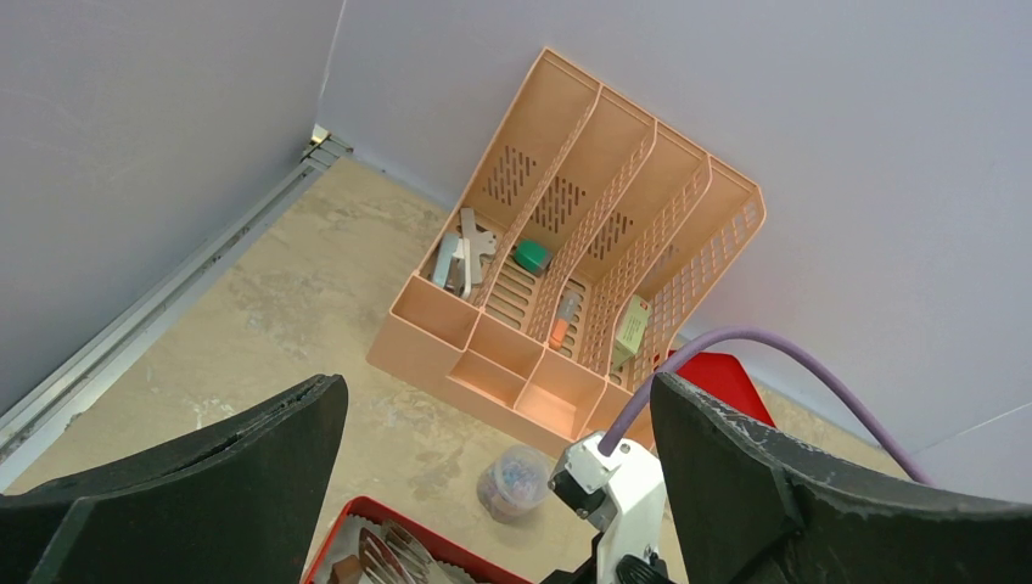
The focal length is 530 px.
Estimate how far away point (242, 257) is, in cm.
56.9
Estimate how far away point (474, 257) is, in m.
0.719
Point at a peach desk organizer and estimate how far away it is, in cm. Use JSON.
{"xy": [593, 183], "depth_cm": 71.0}
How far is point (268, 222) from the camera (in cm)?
62.8
